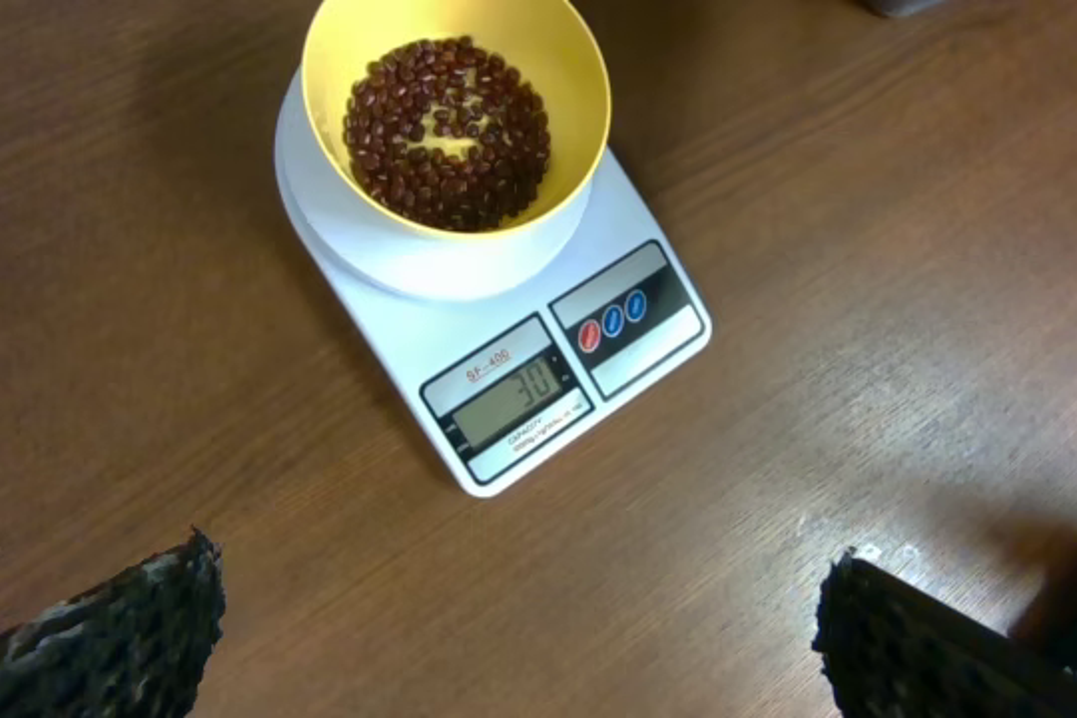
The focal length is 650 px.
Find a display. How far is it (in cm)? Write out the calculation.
Location: (527, 387)
Edge pixels: (463, 430), (551, 372)
Size in pixels = √((551 - 463)² + (430 - 372)²) = 105 px
True size ≈ 5.1 cm
Depth = focal length · true size / size in pixels = 650 · 5.1 / 105 = 31.6 cm
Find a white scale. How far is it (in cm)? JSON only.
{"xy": [523, 328], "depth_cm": 30.9}
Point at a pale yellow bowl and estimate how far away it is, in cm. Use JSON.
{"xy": [551, 48], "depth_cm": 28.1}
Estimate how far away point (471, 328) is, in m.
0.302
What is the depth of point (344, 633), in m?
0.297
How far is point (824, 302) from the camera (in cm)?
37.1
